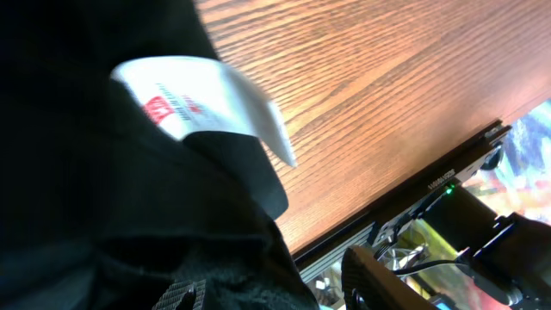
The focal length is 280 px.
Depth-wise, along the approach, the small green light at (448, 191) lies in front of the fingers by 21 centimeters.
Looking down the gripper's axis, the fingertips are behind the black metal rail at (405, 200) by 20 centimeters.
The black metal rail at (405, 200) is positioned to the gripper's right.
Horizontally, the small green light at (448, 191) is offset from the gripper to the right.
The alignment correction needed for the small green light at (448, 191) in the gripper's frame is 20 centimeters right and 11 centimeters down.
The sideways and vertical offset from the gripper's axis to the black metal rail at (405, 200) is 15 centimeters right and 12 centimeters down.
